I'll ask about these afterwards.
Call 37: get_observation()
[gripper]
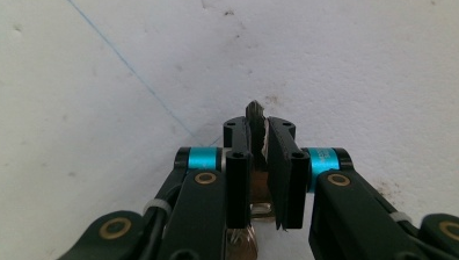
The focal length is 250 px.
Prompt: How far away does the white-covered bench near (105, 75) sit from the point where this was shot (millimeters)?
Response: 137 mm.

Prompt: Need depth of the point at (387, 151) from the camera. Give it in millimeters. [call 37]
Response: 127 mm.

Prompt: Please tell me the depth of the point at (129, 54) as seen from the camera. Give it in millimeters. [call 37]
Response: 138 mm.

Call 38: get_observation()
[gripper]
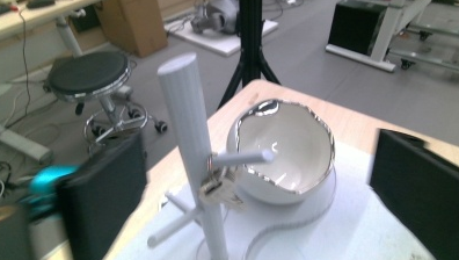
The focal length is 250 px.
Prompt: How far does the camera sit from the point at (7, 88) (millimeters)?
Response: 1820 mm.

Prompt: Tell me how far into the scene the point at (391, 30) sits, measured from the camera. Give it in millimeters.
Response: 1582 mm.

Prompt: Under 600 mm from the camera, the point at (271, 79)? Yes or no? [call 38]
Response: No.

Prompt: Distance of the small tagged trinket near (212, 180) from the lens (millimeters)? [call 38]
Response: 163 mm.

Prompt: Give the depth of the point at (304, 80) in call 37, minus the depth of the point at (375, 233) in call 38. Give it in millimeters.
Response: -174 mm.

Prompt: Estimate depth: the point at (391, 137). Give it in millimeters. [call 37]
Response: 128 mm.

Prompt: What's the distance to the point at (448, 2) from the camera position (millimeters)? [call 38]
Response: 2676 mm.

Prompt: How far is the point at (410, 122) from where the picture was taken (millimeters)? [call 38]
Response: 1334 mm.

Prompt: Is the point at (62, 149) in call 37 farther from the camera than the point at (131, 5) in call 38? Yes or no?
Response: No.

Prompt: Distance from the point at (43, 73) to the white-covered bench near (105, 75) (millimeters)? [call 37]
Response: 35 mm.

